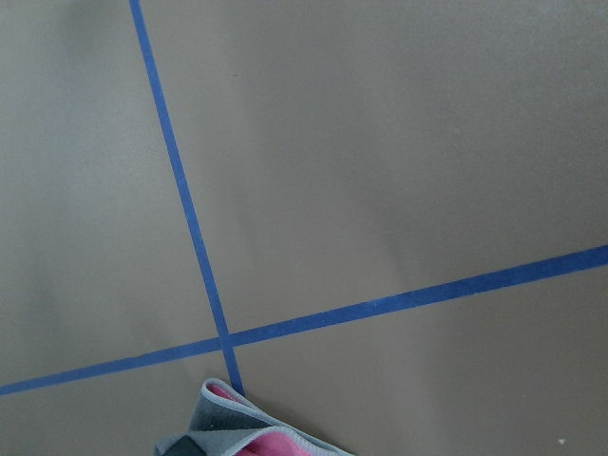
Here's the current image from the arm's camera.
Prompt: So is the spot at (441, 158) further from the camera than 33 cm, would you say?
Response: No.

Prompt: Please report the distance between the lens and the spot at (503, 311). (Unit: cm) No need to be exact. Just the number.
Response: 25

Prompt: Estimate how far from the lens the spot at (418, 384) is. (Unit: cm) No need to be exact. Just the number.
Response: 27

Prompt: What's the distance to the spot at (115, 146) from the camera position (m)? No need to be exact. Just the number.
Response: 0.38

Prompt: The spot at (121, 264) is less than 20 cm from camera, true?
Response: No.

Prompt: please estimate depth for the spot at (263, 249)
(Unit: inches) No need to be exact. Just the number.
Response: 13

